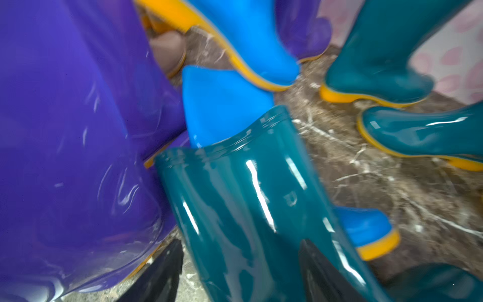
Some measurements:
the fallen dark teal boot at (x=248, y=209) approach depth from fingertips: 2.8 inches
